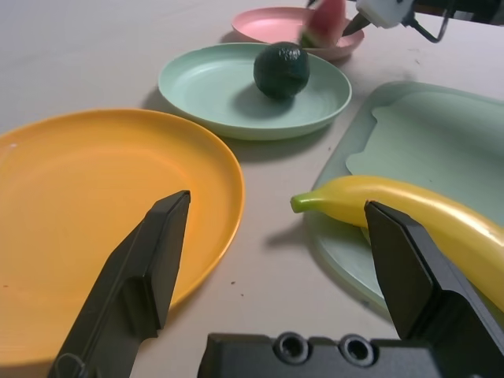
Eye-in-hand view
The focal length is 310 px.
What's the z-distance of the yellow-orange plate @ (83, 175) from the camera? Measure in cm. 23.1
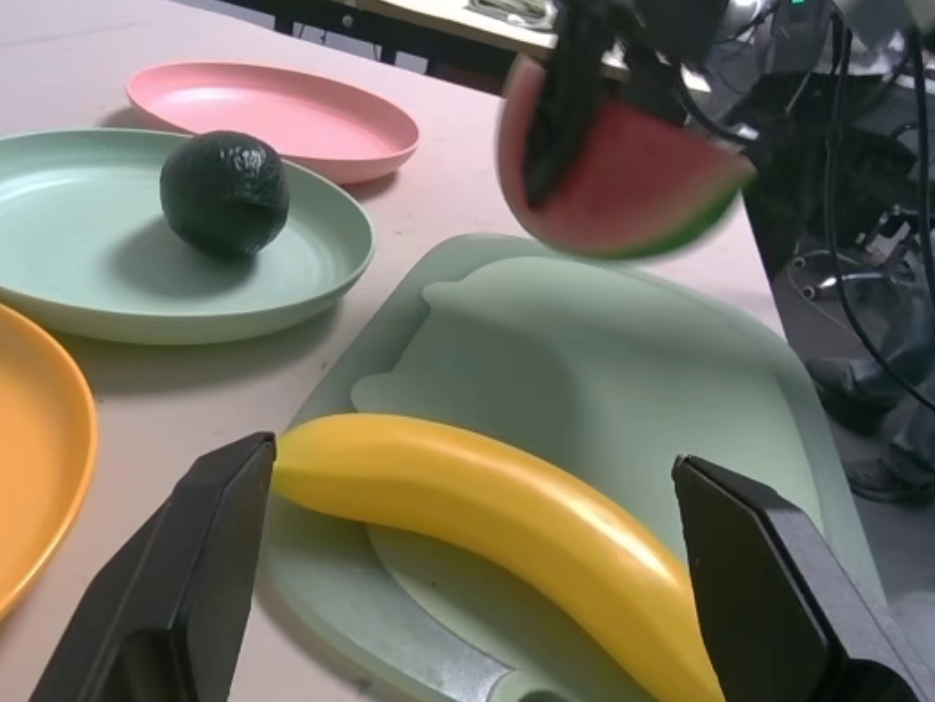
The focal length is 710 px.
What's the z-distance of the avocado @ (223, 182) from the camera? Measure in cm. 29.9
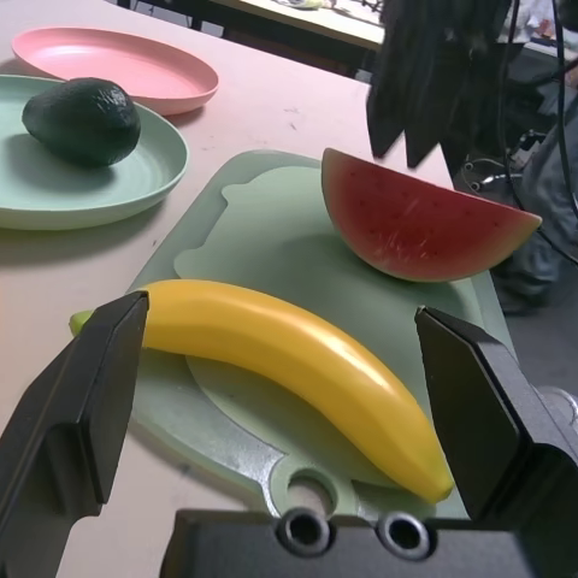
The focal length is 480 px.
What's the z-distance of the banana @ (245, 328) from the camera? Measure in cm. 19.0
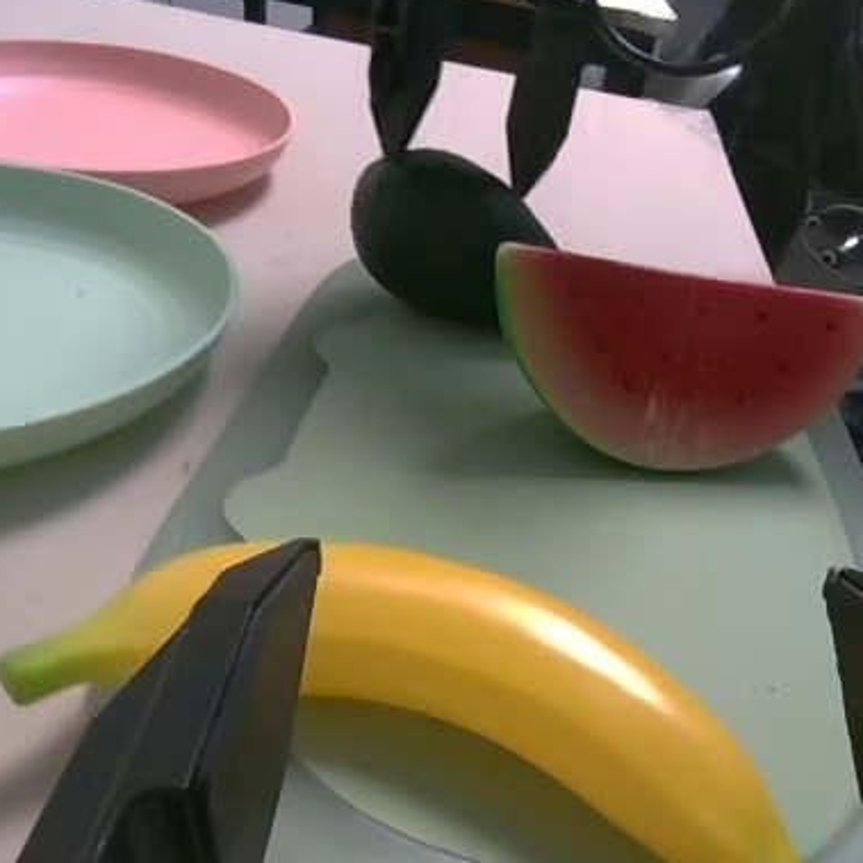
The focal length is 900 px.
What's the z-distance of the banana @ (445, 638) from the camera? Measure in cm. 17.9
